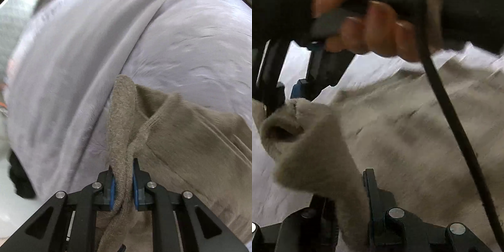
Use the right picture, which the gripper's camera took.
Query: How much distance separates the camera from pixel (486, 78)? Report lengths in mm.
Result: About 296 millimetres.
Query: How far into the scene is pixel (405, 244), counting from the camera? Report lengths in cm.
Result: Roughly 5.8 centimetres.
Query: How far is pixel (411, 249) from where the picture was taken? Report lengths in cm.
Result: About 5.6 centimetres.
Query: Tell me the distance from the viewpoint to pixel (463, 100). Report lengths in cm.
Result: 24.9 centimetres from the camera.
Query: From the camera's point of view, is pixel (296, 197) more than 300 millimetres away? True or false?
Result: False
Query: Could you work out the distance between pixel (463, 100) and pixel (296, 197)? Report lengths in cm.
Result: Roughly 24.6 centimetres.
